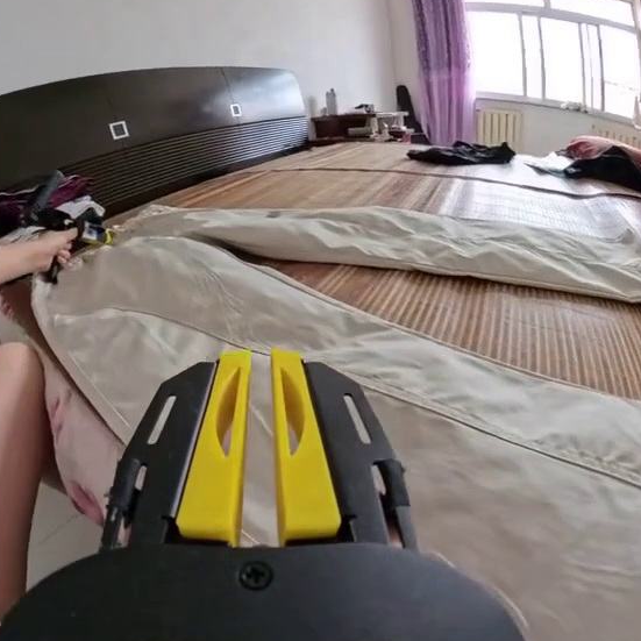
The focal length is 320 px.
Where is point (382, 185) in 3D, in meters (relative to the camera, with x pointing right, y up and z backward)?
(0.178, 0.365, -0.854)

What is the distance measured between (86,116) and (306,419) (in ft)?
4.896

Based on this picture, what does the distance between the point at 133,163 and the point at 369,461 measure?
1505mm

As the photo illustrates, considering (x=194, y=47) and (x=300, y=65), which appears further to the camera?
(x=300, y=65)

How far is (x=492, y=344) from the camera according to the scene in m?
0.316

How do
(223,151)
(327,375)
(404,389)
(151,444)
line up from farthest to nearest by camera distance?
(223,151) > (404,389) > (327,375) > (151,444)

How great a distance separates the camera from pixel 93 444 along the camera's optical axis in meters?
0.260

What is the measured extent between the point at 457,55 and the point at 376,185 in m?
3.476

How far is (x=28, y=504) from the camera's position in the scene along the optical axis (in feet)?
0.855

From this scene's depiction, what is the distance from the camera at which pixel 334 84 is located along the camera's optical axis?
231.7cm

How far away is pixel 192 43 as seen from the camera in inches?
48.32

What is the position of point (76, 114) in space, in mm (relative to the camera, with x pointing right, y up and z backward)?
(-923, 824, -886)

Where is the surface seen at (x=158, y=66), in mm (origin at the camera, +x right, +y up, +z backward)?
(-710, 1213, -1135)

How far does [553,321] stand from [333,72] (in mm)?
2810

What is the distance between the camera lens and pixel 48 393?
31.9cm

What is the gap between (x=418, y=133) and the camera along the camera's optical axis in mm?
3419

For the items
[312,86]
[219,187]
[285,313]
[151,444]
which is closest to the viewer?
[151,444]

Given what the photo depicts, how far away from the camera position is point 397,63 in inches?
125.02

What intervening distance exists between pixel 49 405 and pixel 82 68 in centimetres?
140.7

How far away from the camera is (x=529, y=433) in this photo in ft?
0.746

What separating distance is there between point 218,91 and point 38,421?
1751 mm

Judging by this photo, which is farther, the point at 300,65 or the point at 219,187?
the point at 300,65

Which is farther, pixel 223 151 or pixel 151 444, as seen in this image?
pixel 223 151
